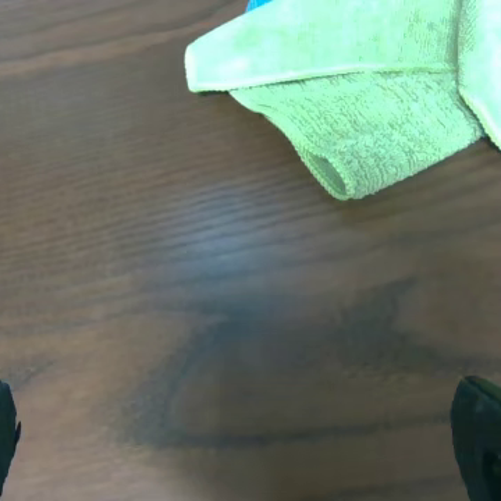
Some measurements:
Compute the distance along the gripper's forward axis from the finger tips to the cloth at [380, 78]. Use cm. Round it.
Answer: Approximately 17 cm.
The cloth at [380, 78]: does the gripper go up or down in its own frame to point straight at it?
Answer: Up.
